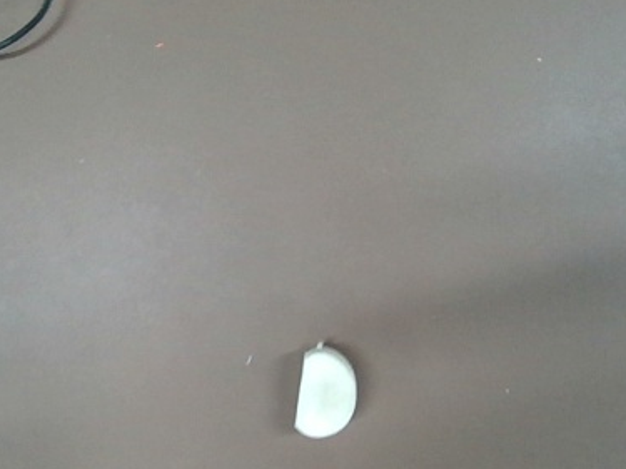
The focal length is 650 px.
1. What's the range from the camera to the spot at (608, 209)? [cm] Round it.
49cm
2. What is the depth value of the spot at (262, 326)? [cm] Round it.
49cm
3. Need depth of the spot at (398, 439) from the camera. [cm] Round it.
49cm
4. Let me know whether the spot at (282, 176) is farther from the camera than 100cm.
no
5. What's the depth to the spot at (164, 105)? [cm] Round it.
48cm
